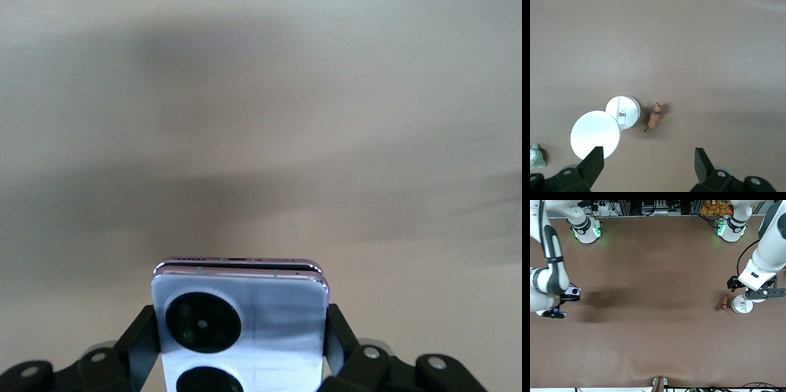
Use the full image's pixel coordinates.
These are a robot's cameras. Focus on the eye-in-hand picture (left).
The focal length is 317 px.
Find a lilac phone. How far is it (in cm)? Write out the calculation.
Location: (238, 322)
Endpoints: (158, 325), (324, 325)
Size in the image = 324 - 158 = 166 px
True size ≈ 7.3 cm
Depth = focal length · true size / size in the image = 317 · 7.3 / 166 = 13.9 cm
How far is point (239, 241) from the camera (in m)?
0.30
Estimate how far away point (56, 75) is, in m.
0.22
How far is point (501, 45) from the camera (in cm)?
21.0
